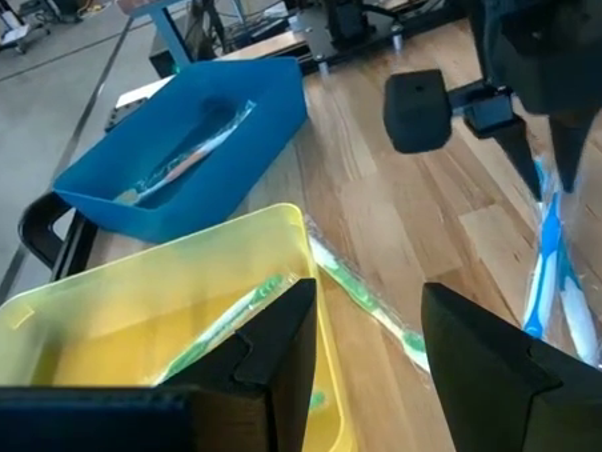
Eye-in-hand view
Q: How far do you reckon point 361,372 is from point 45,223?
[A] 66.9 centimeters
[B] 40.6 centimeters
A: B
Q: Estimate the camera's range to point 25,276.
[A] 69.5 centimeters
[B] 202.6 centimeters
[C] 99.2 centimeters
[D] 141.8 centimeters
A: B
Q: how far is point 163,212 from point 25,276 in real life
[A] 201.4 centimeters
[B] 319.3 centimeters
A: A
